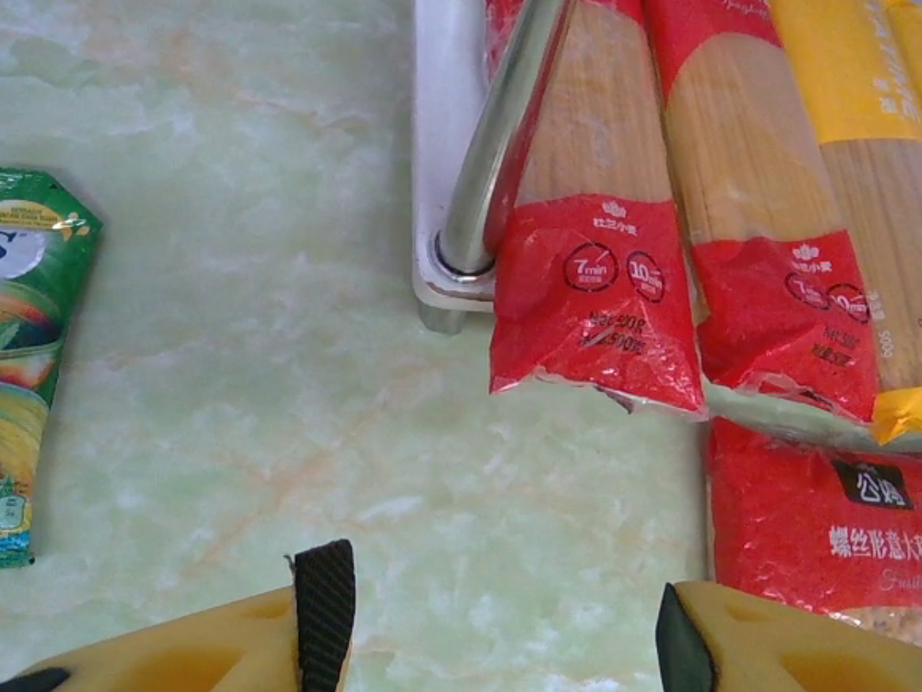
Compared with the jaws, the green packet located at (x=45, y=230) is off to the left.
Projected onto the approach axis, the distance from the fingertips to the green packet located at (x=45, y=230) comes to 19.4 cm.
